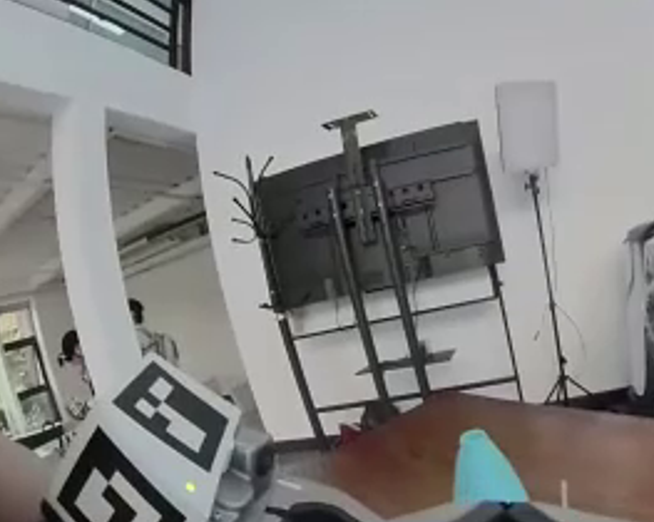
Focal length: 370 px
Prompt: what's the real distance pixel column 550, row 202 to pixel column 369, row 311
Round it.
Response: 101 cm

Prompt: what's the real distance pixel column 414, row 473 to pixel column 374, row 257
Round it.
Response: 121 cm

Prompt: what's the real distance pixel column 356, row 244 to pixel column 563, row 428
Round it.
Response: 130 cm

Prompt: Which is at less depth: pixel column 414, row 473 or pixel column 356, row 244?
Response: pixel column 414, row 473

